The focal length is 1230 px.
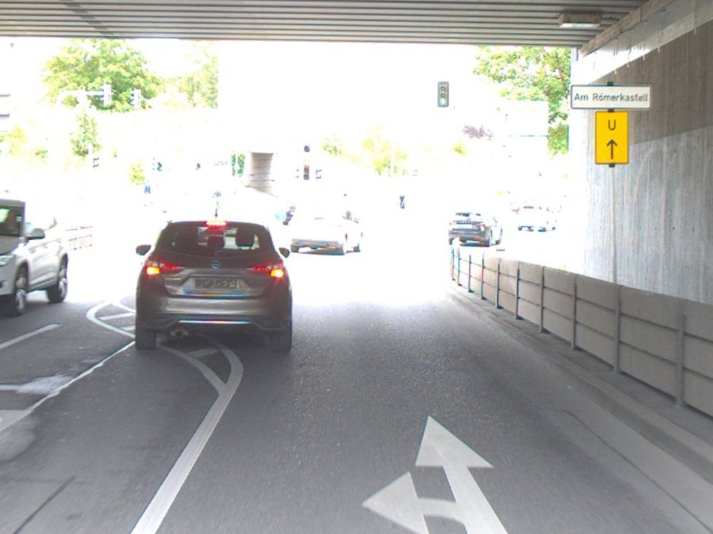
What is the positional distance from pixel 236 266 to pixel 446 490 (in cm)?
629

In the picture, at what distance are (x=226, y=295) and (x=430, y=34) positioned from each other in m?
12.7

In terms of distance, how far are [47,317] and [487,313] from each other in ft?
21.8

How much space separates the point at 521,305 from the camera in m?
18.0

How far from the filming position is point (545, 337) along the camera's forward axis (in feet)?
49.3

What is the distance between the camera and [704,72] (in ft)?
56.4

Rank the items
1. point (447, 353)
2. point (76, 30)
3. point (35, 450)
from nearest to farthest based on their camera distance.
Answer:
point (35, 450)
point (447, 353)
point (76, 30)

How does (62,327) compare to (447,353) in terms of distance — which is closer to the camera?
(447,353)

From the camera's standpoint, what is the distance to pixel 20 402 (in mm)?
9830

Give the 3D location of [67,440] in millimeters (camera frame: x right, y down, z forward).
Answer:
(-1977, 1131, 8416)

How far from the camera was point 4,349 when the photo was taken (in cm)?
1354

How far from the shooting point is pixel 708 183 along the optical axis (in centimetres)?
1704

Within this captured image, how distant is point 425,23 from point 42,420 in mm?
15324

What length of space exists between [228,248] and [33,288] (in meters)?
5.87

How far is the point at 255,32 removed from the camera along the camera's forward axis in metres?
24.3

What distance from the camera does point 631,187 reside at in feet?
70.2

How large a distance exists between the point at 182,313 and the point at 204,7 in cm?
1001

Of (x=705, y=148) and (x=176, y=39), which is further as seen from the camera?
(x=176, y=39)

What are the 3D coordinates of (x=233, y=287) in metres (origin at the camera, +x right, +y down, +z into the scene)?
(-1.29, 0.20, 12.94)

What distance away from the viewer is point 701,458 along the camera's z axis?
7.98 m

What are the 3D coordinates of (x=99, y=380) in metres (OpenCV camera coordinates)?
(-2.35, 0.99, 11.26)

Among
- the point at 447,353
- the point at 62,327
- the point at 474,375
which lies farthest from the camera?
the point at 62,327

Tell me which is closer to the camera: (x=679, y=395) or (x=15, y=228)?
(x=679, y=395)
